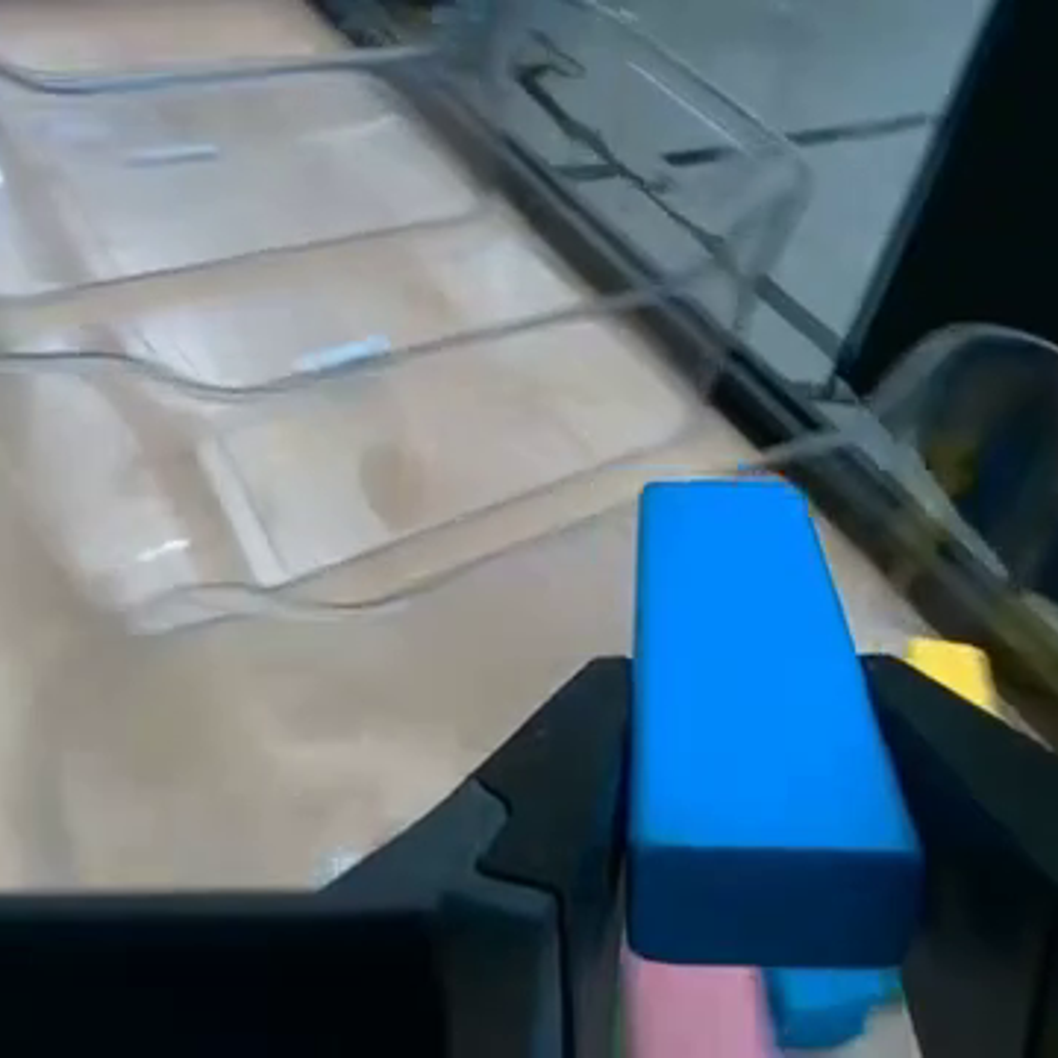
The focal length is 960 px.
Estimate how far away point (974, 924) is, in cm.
7.0
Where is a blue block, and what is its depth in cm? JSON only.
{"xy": [777, 865], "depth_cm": 7.7}
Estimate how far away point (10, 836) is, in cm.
22.7
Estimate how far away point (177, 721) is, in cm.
25.4
